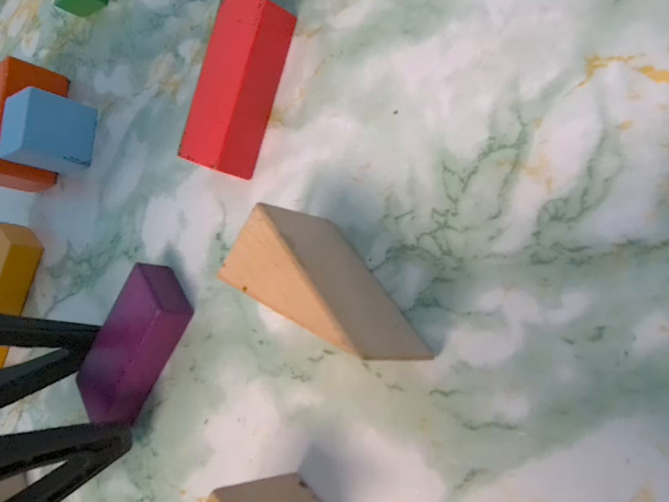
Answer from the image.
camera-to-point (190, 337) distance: 22.9 cm
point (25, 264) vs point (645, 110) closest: point (645, 110)
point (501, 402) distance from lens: 13.5 cm
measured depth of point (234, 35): 21.3 cm
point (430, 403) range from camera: 14.9 cm
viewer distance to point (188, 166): 24.9 cm
